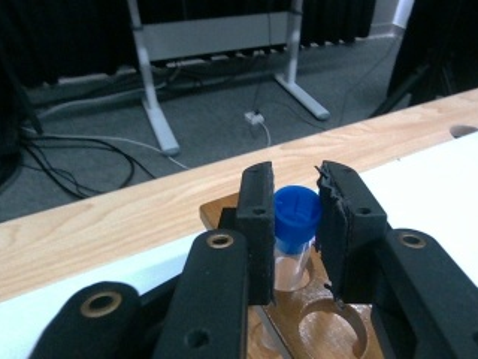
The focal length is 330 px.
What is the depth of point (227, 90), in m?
1.786
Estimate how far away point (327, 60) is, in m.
2.185
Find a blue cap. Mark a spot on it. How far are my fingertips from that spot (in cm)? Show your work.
Where the fingertips would meet: pixel (293, 201), depth ≈ 11.4 cm
Blue cap: pixel (298, 205), depth ≈ 9.7 cm
Forward = object depth − fingertip depth = 9.7 − 11.4 = -1.7 cm
Right of the fingertips ≈ 0.0 cm
Down from the fingertips ≈ 0.0 cm
Total distance = √(forward² + right² + down²) = √((-1.7)² + 0.0² + 0.0²) = 1.7 cm
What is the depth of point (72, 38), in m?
1.672
